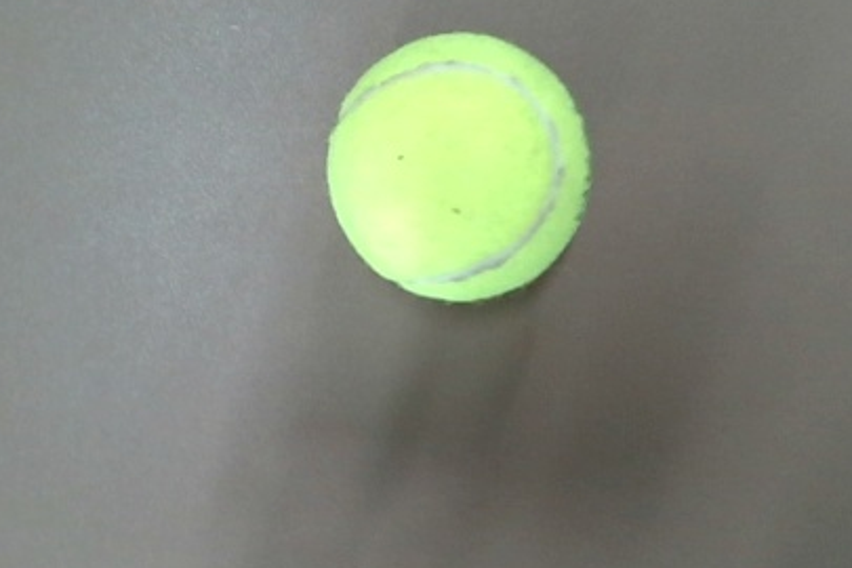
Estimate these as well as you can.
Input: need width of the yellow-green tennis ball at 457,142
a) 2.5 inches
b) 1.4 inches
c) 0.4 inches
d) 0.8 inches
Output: a) 2.5 inches
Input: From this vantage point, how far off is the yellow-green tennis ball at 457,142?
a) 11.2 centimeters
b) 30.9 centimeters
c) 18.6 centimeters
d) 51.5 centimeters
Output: c) 18.6 centimeters
